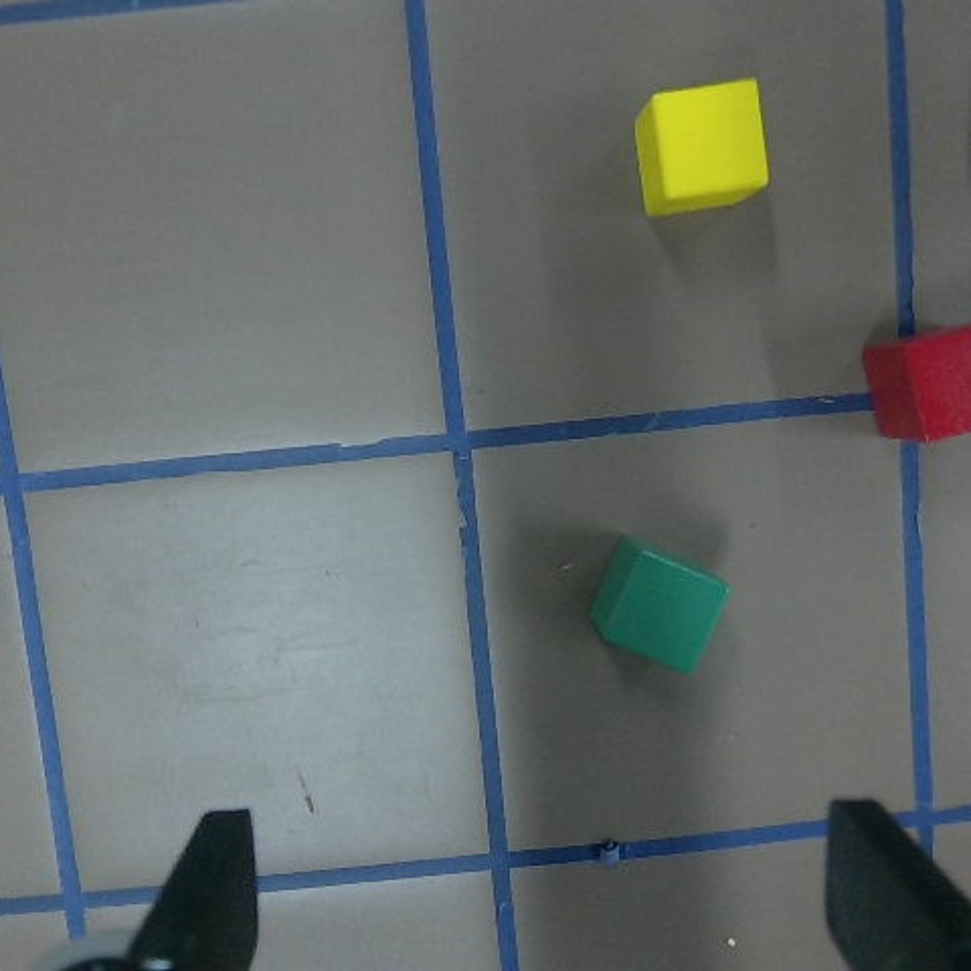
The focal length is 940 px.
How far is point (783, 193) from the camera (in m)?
0.487
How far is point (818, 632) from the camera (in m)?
0.515
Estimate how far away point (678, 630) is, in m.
0.454
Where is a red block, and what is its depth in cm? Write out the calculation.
Location: (943, 385)
Endpoints: (931, 335), (953, 435)
Apparent span = sqrt((953 - 931)**2 + (435 - 335)**2) = 102 px
Physical span ~ 5.0 cm
Depth = focal length * physical span / apparent span = 940 * 5.0 / 102 = 46.1 cm
